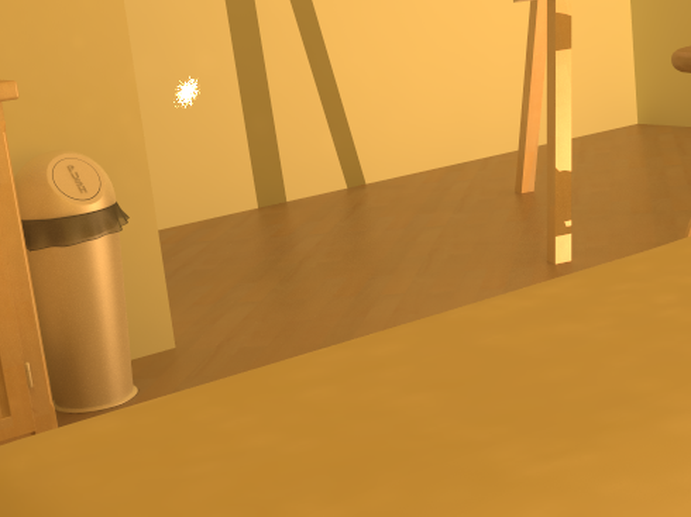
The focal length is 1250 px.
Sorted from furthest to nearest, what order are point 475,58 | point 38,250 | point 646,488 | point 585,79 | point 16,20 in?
point 585,79 → point 475,58 → point 16,20 → point 38,250 → point 646,488

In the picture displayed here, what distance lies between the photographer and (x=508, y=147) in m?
5.29

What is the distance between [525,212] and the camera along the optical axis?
4064mm

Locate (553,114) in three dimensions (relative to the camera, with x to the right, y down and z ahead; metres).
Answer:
(0.56, -0.39, 3.37)

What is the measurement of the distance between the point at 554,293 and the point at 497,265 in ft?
6.26

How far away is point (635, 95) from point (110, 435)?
4.79m

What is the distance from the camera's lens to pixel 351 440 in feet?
3.70

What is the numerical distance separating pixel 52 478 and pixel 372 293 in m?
2.18

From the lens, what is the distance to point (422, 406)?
119 cm

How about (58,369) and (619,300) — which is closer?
(619,300)

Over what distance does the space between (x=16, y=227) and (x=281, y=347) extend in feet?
3.19

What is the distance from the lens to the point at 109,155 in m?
2.84

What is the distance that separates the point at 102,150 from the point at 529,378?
179 cm

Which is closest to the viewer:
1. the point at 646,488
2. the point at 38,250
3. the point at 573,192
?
the point at 646,488

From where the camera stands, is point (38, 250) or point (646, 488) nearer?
point (646, 488)

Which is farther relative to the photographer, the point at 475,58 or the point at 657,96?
the point at 657,96

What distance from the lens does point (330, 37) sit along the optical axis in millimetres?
4742

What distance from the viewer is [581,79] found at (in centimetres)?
546

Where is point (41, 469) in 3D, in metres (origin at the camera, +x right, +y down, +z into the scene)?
(-0.28, 0.19, 1.15)

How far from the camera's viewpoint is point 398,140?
16.3 feet

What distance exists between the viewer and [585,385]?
1197 mm

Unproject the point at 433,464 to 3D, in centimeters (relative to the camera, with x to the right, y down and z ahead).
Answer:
(7, 17, 105)

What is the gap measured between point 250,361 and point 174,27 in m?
1.92
